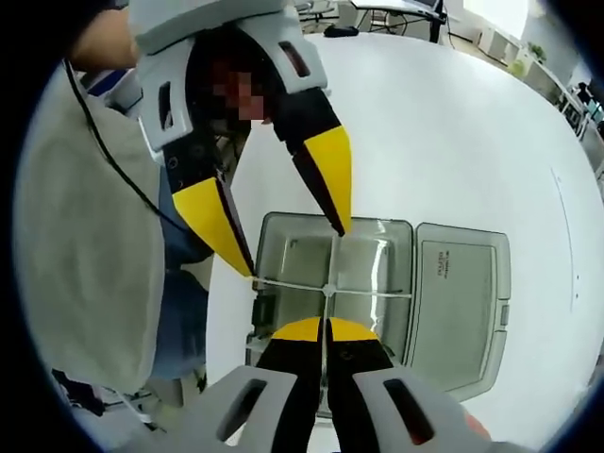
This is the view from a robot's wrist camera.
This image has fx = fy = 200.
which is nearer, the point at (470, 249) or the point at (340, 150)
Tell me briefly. The point at (340, 150) is closest.
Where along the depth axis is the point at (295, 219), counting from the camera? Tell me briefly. Estimated at 15.8 cm.
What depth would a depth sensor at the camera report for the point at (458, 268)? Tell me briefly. It's 14.5 cm away.
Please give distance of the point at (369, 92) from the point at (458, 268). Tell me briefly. They're about 27.5 cm apart.
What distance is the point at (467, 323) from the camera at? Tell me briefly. 13.4 cm from the camera.
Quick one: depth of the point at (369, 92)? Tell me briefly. Maybe 25.1 cm.
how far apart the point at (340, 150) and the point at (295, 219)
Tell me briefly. Straight line: 8.4 cm.
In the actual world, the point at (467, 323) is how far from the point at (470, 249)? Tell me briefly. ~7.2 cm
